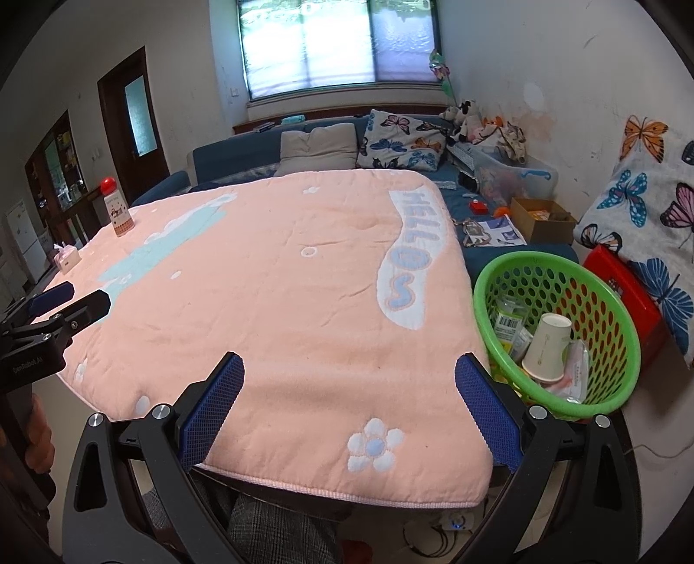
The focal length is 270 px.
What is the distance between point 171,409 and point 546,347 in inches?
16.05

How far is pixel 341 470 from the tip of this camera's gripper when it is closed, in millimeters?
111

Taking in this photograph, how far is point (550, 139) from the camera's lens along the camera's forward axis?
864mm

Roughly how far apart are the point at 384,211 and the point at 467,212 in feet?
2.599

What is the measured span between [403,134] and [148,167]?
2744mm

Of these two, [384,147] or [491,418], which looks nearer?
[491,418]

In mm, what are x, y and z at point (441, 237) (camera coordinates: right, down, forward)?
(142, -66, 397)

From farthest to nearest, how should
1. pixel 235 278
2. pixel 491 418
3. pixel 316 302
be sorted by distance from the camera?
pixel 235 278
pixel 316 302
pixel 491 418

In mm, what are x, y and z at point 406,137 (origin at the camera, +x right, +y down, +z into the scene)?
(399, -1012, 1689)

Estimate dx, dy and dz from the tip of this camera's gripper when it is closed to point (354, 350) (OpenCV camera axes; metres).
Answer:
(0.003, 0.031, 0.118)

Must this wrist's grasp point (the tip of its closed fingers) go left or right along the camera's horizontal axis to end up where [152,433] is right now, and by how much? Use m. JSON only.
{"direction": "left", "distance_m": 0.057}

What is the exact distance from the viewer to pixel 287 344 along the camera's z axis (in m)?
0.258

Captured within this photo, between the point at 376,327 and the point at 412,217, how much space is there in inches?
10.11

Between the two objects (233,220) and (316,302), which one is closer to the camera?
(316,302)

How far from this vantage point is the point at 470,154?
1.428 meters

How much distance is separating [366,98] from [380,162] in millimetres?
1077

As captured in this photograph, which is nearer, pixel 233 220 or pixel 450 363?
pixel 450 363

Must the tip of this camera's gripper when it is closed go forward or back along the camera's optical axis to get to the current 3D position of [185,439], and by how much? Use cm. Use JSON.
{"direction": "back", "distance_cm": 7.3}

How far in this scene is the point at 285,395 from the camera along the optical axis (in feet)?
0.694

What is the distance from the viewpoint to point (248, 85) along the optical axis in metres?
2.197

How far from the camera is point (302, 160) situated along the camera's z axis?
71.12 inches

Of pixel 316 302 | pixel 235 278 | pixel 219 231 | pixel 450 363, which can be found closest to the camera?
pixel 450 363

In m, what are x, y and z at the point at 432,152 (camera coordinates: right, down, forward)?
(0.583, -0.896, 1.679)

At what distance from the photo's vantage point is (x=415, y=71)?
6.776 feet

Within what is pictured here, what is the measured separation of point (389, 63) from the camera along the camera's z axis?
203.8 cm

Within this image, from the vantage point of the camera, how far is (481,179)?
1189 millimetres

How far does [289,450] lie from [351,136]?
79.16 inches
